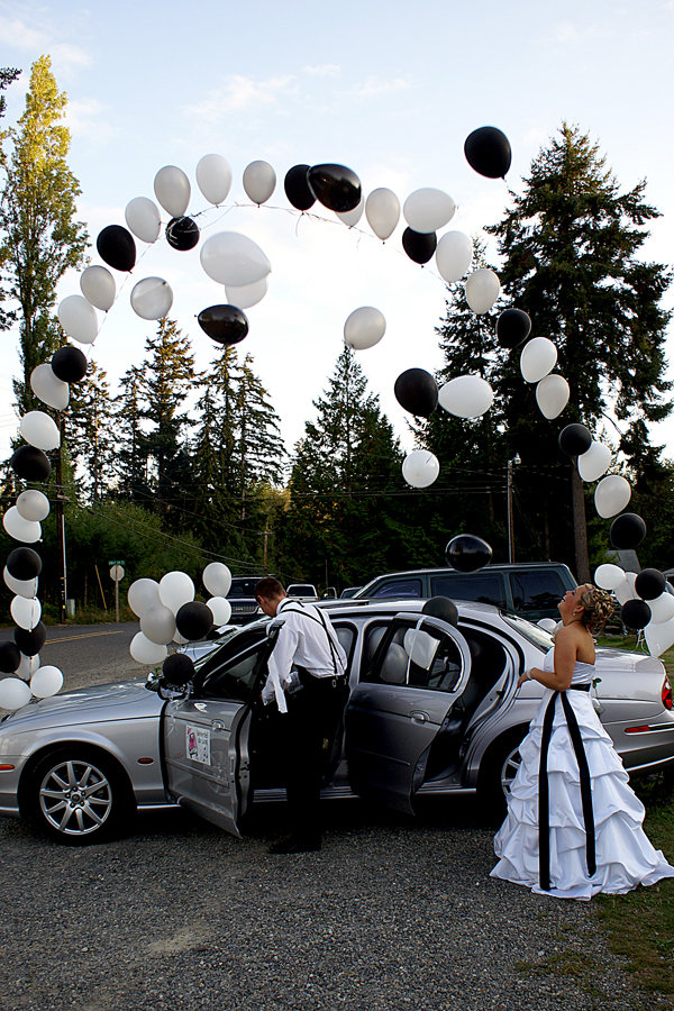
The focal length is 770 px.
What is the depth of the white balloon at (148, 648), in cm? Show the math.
Edge pixels: (131, 641), (164, 660)
Real span ≈ 32.1 cm
Span in pixels = √((164 - 131)² + (660 - 641)²) = 38 px
Depth = focal length × real span / span in pixels = 770 × 32.1 / 38 = 650.4 cm
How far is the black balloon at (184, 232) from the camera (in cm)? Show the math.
Edge pixels: (183, 216), (183, 252)
Real span ≈ 31.2 cm
Span in pixels = 252 - 216 = 36 px
Depth = focal length × real span / span in pixels = 770 × 31.2 / 36 = 667.3 cm
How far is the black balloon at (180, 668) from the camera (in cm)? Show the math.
Edge pixels: (178, 652), (178, 687)
Real span ≈ 23.8 cm
Span in pixels = 687 - 652 = 35 px
Depth = focal length × real span / span in pixels = 770 × 23.8 / 35 = 523.6 cm
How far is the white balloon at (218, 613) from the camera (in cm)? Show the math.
Edge pixels: (219, 596), (219, 627)
Real span ≈ 29.8 cm
Span in pixels = 627 - 596 = 31 px
Depth = focal length × real span / span in pixels = 770 × 29.8 / 31 = 740.2 cm
